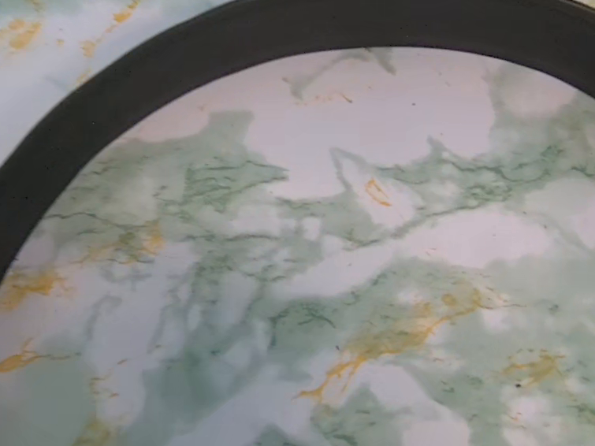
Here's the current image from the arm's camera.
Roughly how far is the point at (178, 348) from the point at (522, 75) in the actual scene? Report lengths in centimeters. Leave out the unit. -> 17.2
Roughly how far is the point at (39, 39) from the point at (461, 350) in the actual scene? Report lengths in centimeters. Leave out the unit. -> 19.1
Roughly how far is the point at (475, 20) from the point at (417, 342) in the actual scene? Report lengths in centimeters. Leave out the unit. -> 12.1
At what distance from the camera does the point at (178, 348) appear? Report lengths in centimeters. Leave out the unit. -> 17.5
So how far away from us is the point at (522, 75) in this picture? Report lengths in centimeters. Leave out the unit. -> 22.9
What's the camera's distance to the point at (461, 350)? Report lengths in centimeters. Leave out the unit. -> 18.7
